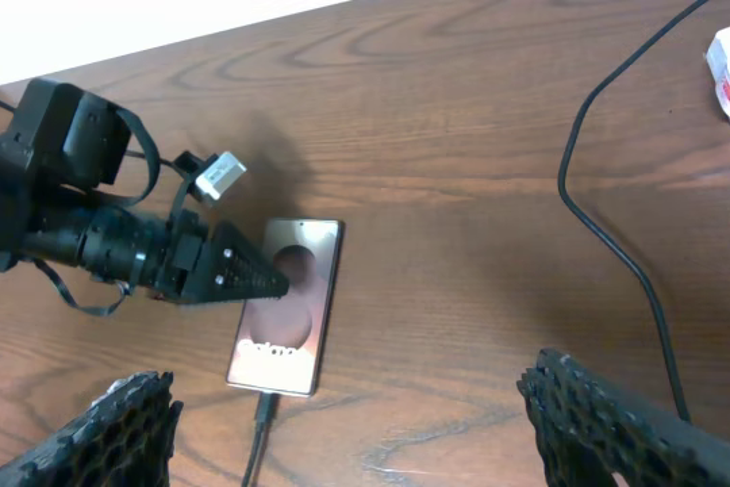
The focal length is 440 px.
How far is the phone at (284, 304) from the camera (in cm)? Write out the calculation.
Actual span: about 16.8 cm
Endpoints: (269, 391), (300, 219)
Span in the image = sqrt((300 - 269)^2 + (391 - 219)^2) = 175 px
Distance = focal length * actual span / span in the image = 440 * 16.8 / 175 = 42.2 cm
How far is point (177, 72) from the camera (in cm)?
67.9
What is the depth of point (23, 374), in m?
0.474
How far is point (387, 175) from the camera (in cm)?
44.6
